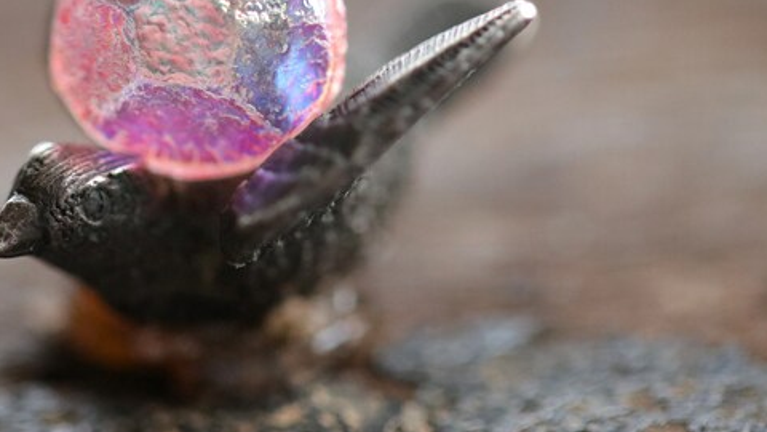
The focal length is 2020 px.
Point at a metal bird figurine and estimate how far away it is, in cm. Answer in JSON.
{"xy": [282, 194], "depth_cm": 6.2}
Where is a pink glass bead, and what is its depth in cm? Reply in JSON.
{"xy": [197, 28], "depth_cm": 6.4}
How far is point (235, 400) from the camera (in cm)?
7.1
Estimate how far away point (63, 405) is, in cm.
7.2
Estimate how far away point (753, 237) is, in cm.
7.9
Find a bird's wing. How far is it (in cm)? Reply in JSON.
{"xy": [361, 132], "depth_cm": 6.1}
